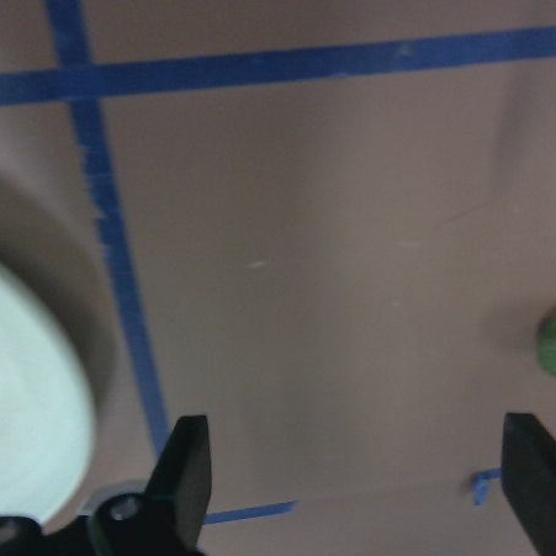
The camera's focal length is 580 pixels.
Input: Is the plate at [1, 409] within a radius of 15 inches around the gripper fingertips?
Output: Yep
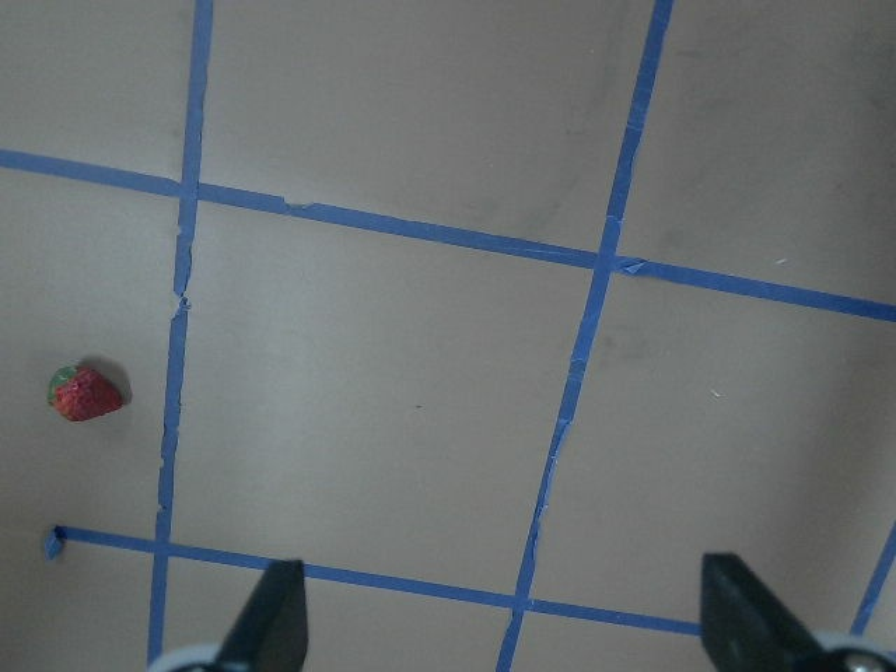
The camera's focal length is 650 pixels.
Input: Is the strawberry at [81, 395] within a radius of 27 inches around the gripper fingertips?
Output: Yep
